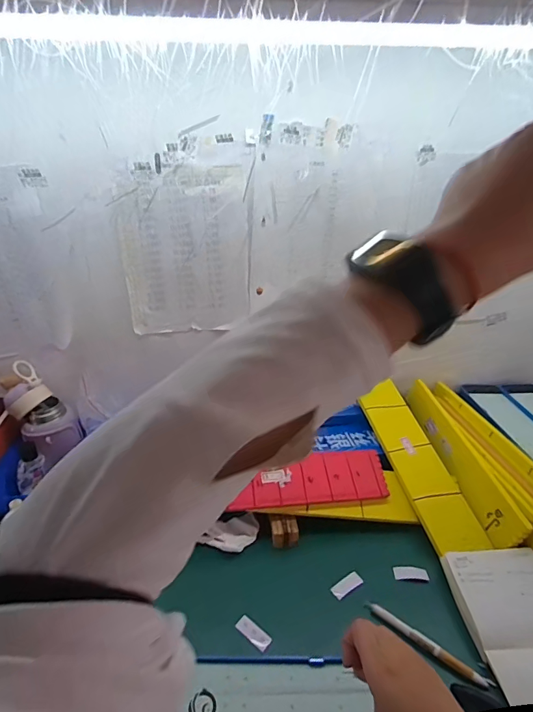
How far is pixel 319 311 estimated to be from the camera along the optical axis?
17.8 centimetres

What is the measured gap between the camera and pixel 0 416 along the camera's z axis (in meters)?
0.692

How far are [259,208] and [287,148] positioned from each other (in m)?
0.102

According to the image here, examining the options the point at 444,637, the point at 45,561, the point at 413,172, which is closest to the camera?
the point at 45,561

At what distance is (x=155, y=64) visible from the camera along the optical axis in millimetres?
555

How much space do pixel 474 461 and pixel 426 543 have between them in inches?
6.34

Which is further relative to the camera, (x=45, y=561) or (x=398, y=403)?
(x=398, y=403)

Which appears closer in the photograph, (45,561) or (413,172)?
(45,561)

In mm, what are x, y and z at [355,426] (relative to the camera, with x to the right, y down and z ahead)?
(170, 134, 775)

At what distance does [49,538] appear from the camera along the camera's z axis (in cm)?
15.7

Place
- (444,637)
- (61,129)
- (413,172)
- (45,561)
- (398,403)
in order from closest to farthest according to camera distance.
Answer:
(45,561) < (444,637) < (61,129) < (413,172) < (398,403)

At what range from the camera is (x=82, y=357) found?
0.724m

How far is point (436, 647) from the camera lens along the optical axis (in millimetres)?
481

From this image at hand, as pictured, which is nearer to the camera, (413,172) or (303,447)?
(303,447)

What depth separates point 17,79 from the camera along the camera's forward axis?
542 millimetres

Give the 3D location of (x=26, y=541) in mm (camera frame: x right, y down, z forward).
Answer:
(-94, 73, 160)

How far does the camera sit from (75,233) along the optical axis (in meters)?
0.651

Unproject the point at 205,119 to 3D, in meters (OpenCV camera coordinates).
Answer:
(-0.092, -0.356, 0.612)

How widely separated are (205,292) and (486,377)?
25.27 inches

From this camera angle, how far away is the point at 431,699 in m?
0.341

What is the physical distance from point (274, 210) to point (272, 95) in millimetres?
164

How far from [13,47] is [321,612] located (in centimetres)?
82.8

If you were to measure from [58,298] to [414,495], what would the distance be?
2.194 ft
